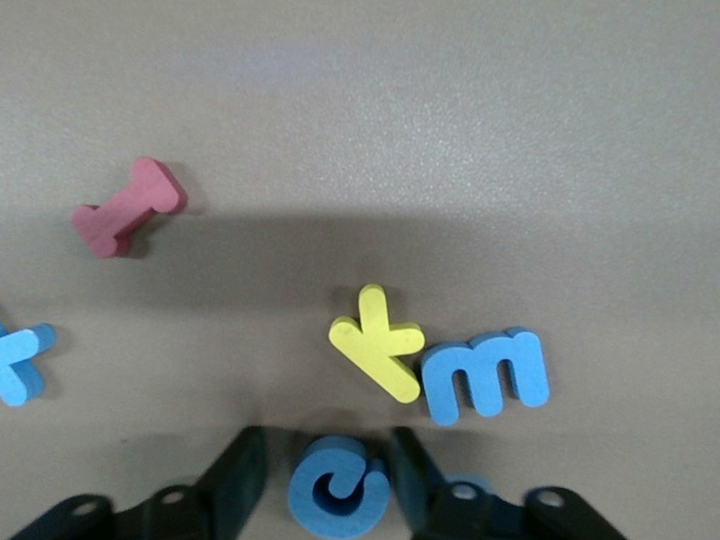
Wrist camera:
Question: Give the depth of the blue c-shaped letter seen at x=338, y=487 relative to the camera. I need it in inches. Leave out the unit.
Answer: 5.6

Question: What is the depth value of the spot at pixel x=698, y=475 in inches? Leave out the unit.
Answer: 5.9

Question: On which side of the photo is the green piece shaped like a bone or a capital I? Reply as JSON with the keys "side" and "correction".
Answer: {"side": "left", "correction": "The piece is pink, not green."}

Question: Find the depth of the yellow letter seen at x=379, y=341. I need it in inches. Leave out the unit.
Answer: 5.4

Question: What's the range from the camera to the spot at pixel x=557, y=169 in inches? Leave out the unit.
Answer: 5.4

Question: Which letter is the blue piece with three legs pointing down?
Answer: The letter m

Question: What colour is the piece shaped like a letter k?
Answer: Yellow

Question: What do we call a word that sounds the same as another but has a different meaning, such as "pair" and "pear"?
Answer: A homophone

